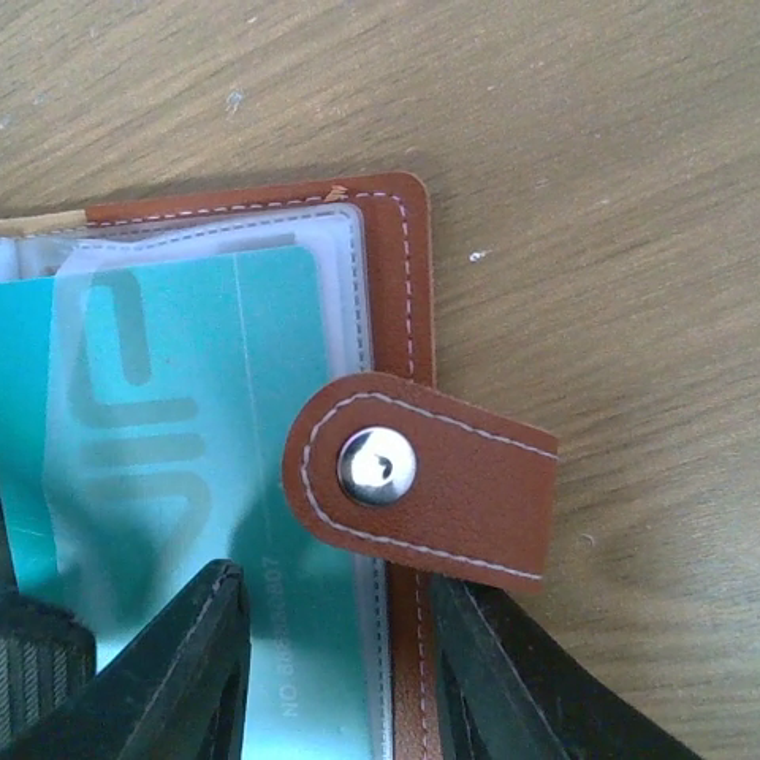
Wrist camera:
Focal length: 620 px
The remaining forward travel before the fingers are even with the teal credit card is 13mm.
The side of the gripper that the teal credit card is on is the left.
